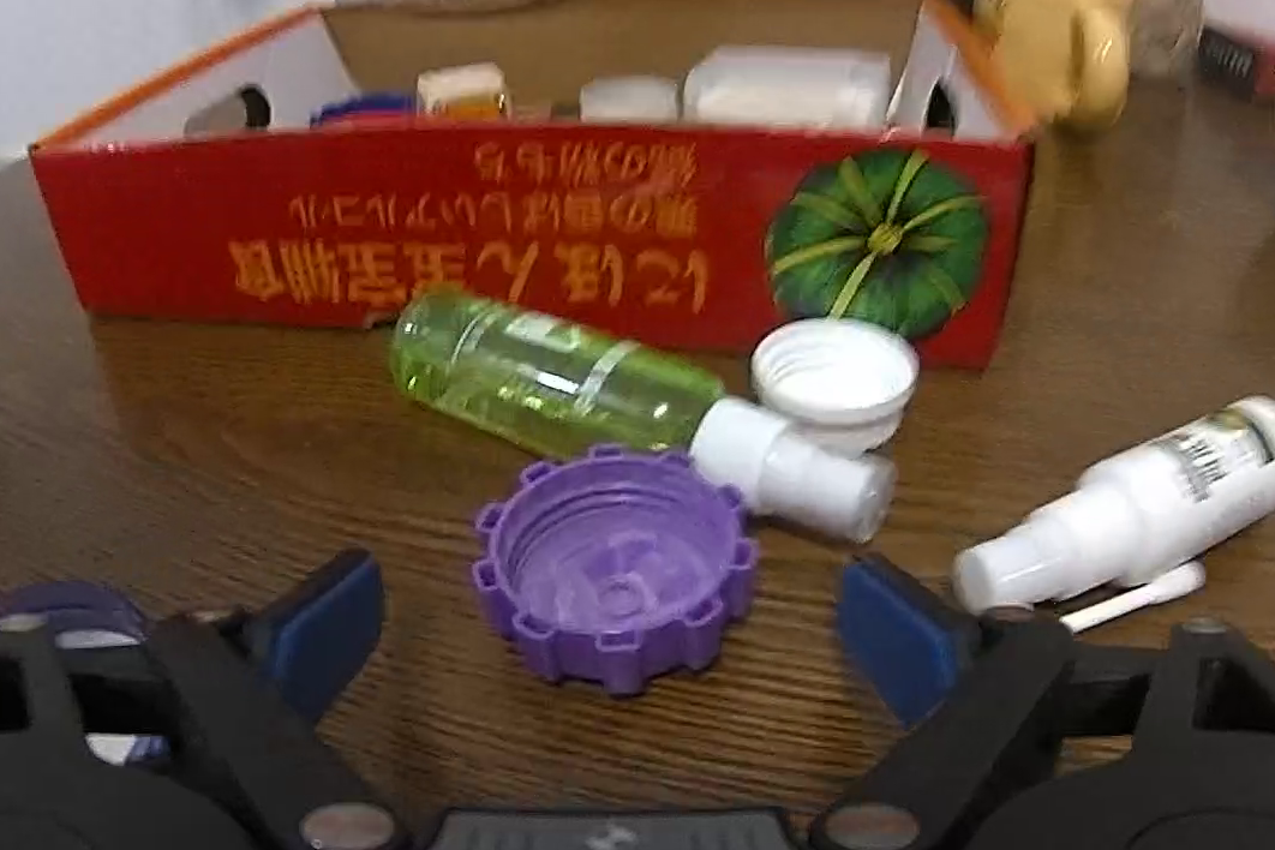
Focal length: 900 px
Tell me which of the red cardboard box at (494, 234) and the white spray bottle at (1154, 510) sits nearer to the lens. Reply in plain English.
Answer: In the comparison between the red cardboard box at (494, 234) and the white spray bottle at (1154, 510), the closer to the camera is the white spray bottle.
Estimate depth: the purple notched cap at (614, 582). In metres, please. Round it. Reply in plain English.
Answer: The camera sees the purple notched cap at (614, 582) at a depth of 0.16m.
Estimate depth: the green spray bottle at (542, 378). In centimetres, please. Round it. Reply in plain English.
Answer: The green spray bottle at (542, 378) sits 20cm from the camera.
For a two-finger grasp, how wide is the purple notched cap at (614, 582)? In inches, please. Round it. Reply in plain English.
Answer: The estimated width of the purple notched cap at (614, 582) is 2in.
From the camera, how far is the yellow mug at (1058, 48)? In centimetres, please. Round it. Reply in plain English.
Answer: The yellow mug at (1058, 48) appears at a camera distance of 40cm.
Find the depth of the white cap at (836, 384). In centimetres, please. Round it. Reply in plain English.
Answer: The white cap at (836, 384) appears at a camera distance of 21cm.
